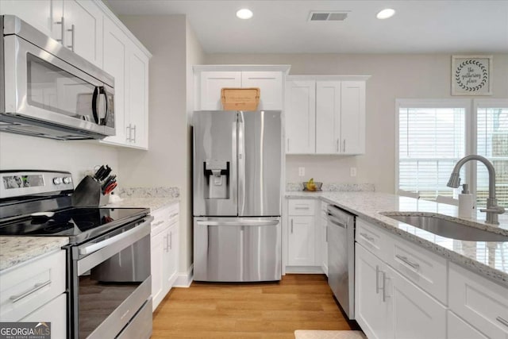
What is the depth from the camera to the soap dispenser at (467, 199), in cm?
158.6
